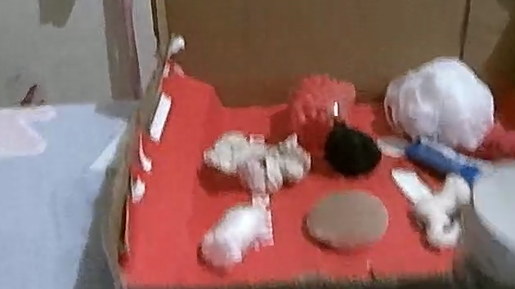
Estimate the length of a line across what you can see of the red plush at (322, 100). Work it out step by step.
Physical span ≈ 5.8 cm
Opposite edges: (297, 136), (338, 80)
Apparent span = √((338 - 297)² + (136 - 80)²) = 69 px
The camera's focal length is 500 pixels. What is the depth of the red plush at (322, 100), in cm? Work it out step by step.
Distance = focal length · physical span / apparent span = 500 · 5.8 / 69 = 42.0 cm
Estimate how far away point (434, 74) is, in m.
0.40
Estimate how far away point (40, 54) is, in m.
1.22
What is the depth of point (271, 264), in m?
0.30
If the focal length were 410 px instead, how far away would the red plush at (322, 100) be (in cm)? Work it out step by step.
Distance = focal length · physical span / apparent span = 410 · 5.8 / 69 = 34.5 cm
